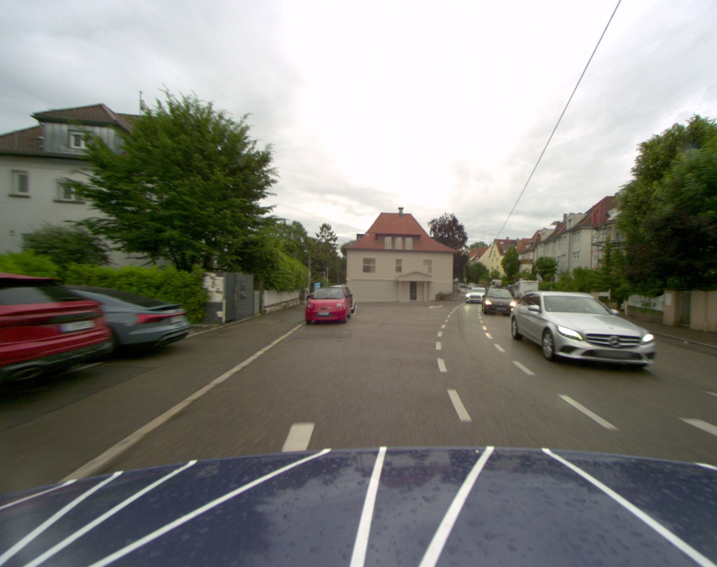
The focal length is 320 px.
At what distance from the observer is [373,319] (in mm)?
15409

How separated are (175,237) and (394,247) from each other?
108 ft

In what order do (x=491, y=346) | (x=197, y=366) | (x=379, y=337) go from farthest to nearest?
1. (x=379, y=337)
2. (x=491, y=346)
3. (x=197, y=366)

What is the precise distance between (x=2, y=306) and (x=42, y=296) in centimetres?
112

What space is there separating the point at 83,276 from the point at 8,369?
867cm

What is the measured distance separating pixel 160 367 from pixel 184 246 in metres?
7.54

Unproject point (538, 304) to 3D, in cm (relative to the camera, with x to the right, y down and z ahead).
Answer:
(444, 53, 741)

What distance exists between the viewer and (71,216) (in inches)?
681

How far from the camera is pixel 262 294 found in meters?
16.7

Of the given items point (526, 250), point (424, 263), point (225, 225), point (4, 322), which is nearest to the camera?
point (4, 322)

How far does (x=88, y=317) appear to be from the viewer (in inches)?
202

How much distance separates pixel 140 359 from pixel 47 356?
2880mm

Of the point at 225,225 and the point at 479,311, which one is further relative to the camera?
the point at 479,311

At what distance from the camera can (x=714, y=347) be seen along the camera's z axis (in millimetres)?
8539

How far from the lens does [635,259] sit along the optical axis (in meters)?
16.7

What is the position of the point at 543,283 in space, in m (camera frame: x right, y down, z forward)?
(27.16, 0.01, 44.16)

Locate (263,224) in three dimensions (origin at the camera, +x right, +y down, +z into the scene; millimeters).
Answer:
(-4177, -2638, 14708)

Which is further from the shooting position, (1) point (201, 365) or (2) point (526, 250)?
(2) point (526, 250)

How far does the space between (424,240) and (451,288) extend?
7.80 m

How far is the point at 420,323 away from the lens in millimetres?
12506

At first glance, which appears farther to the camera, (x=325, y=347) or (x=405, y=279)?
(x=405, y=279)

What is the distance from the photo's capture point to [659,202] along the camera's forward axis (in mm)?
13516

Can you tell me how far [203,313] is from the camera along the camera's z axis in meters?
11.4
